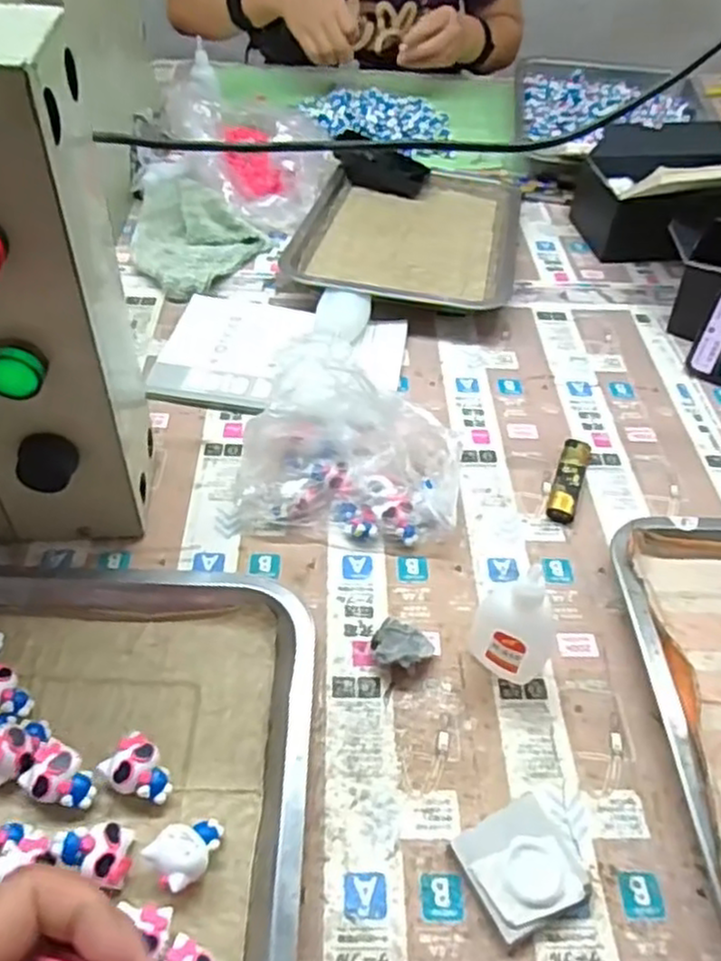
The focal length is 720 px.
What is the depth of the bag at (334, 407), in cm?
49.1
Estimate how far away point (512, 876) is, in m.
0.334
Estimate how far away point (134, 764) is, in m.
0.341
